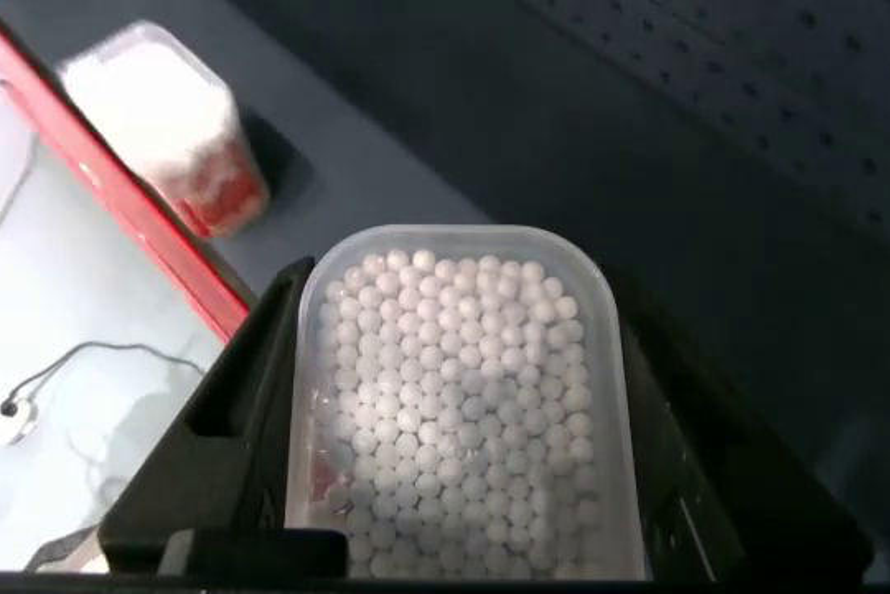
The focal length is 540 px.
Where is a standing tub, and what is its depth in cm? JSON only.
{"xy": [163, 124], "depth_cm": 27.0}
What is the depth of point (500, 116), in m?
0.36
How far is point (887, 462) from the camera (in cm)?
27.3
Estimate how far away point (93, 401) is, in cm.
124.7
